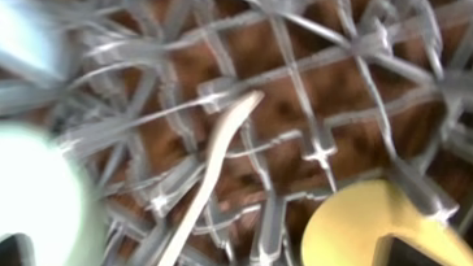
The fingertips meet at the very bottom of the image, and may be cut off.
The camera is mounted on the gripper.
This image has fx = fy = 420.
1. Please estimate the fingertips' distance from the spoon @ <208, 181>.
approximately 152 mm
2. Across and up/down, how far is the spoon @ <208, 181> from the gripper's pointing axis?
right by 2 mm; down by 73 mm
